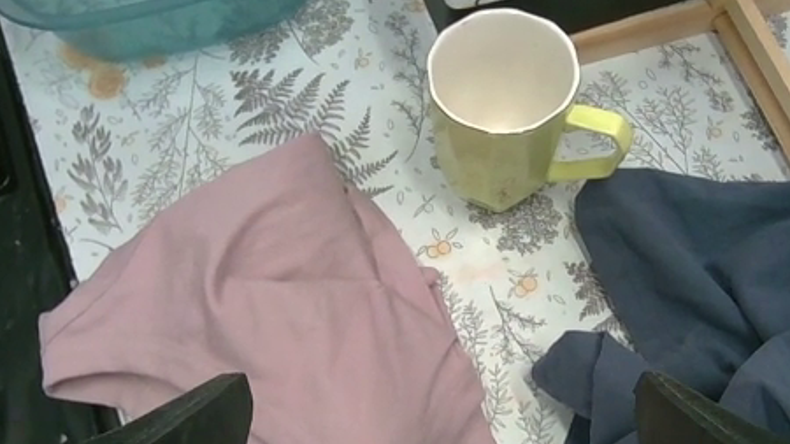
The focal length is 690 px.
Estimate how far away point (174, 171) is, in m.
0.487
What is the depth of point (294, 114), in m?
0.499
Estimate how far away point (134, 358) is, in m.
0.408
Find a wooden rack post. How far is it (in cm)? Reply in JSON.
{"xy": [736, 6], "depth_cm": 47.2}
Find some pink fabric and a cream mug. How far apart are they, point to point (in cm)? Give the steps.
Pink fabric: at (276, 278), depth ≈ 40.6 cm
Cream mug: at (502, 67), depth ≈ 39.2 cm
Offset in the image plane ≈ 17.8 cm
Depth offset = 40.6 − 39.2 = 1.4 cm
Distance = √(offset in the image plane² + depth offset²) = √(17.8² + 1.4²) = 17.9 cm
